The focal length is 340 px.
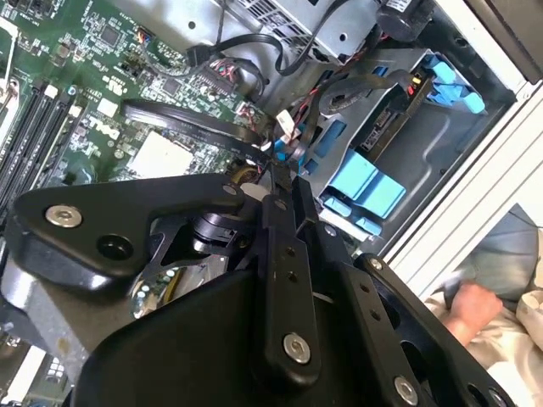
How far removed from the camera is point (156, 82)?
0.953ft

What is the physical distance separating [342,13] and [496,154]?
0.327m

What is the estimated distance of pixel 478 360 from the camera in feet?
2.081

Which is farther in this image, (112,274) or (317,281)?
(317,281)

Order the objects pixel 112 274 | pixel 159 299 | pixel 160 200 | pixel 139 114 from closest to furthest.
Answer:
pixel 112 274
pixel 160 200
pixel 139 114
pixel 159 299

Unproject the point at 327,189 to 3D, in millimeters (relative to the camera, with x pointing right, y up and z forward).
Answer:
(39, 9, 227)

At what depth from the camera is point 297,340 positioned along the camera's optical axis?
0.217 feet

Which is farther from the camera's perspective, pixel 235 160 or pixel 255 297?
pixel 235 160

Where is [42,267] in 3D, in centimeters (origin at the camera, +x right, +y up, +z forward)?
(-4.3, -1.2, 6.3)

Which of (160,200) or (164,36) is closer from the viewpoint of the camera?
(160,200)

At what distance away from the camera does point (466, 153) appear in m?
0.223

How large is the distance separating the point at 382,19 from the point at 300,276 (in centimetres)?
19.6

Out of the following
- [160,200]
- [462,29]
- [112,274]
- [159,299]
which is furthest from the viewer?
[159,299]

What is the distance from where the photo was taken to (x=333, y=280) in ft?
0.317

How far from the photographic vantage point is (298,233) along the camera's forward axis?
12.9cm

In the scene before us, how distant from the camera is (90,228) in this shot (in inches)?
2.73

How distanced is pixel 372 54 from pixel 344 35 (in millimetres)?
27

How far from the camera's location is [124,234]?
7.2cm

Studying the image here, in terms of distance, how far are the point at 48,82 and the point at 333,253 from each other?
0.276 meters

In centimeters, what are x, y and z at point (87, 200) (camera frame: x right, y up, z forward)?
(-4.2, 0.0, 7.6)

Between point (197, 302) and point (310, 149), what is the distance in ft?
0.672

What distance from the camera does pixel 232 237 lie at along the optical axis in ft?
0.357

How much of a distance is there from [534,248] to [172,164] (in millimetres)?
849
